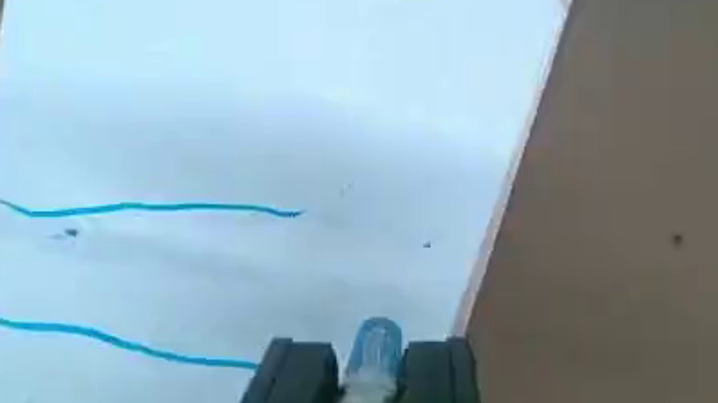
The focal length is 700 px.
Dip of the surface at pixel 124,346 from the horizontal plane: 0°
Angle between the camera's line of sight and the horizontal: 77°
